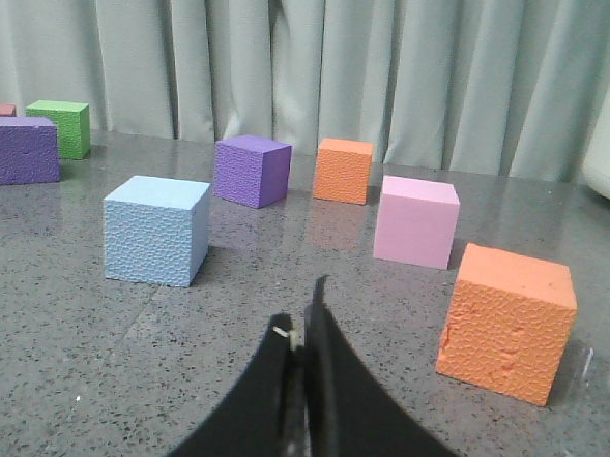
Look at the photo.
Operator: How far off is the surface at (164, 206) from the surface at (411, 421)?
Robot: approx. 29 cm
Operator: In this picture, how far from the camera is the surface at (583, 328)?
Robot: approx. 36 cm
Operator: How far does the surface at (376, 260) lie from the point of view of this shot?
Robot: approx. 44 cm
